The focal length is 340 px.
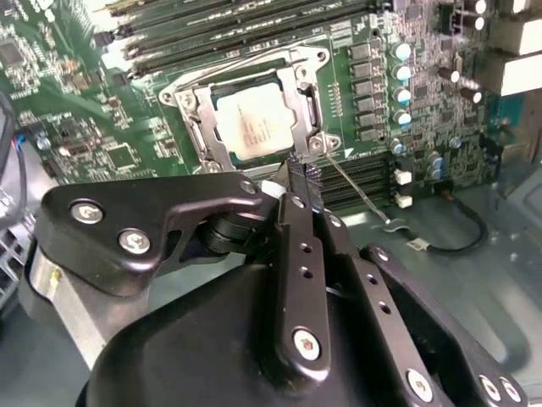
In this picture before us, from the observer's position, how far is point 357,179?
0.239m

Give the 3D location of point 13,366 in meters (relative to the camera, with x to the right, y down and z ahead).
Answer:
(-0.168, 0.108, 0.218)

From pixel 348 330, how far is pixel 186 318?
3.9 centimetres

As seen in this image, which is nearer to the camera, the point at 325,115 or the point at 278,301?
the point at 278,301

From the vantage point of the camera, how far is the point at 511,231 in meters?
0.197

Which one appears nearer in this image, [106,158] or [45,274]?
[45,274]

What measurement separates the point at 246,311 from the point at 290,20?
0.164 meters

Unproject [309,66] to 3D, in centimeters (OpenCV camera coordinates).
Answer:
(2.3, -7.7, 19.2)

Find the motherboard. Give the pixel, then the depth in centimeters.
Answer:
[111,153], 22.0 centimeters

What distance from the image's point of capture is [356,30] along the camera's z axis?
0.186m

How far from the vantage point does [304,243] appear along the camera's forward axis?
0.094 m

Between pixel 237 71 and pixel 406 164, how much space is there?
121mm

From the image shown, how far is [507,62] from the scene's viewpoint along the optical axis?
0.174m

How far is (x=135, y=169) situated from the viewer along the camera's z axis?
8.95 inches

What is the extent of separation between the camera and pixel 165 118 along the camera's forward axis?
0.209 meters

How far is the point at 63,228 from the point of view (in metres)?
0.065

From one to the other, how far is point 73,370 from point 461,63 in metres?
0.300

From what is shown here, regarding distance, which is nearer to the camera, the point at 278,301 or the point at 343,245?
the point at 278,301
